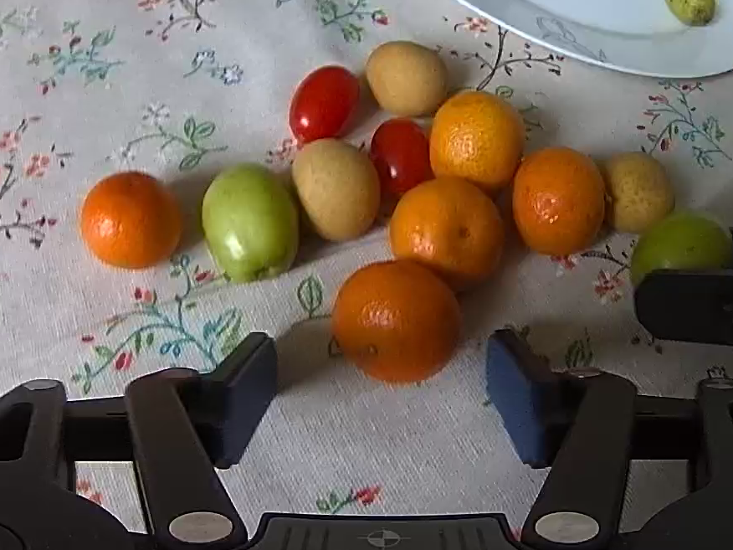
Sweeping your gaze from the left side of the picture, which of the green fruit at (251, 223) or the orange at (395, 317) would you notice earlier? the green fruit
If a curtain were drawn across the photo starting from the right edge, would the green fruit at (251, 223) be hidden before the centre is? no
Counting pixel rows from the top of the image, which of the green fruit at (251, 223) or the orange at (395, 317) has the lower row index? the green fruit
